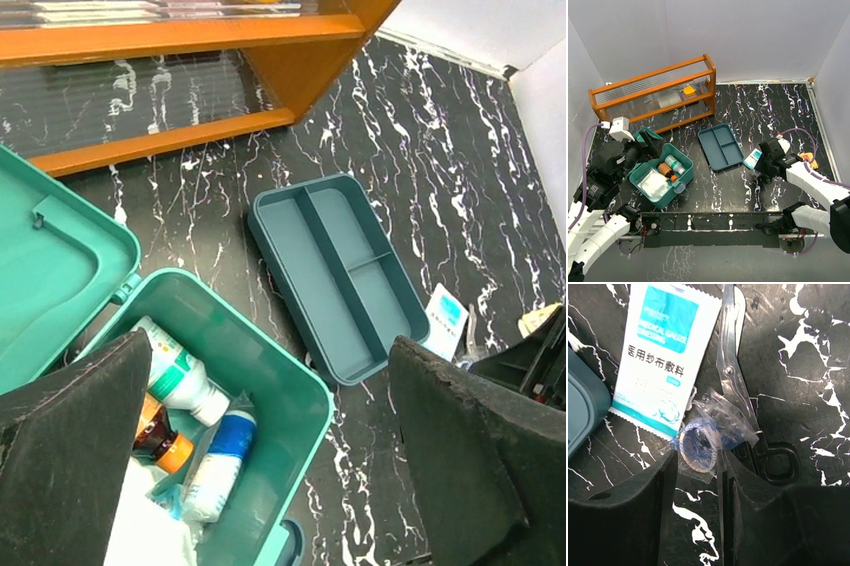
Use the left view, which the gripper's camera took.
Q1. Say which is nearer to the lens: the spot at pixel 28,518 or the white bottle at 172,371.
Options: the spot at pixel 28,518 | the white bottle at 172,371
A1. the spot at pixel 28,518

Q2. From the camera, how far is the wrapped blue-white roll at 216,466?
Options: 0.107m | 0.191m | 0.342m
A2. 0.342m

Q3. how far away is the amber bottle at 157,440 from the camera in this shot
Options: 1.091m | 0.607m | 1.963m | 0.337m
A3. 0.337m

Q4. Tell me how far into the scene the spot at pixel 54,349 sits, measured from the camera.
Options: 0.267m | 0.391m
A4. 0.267m

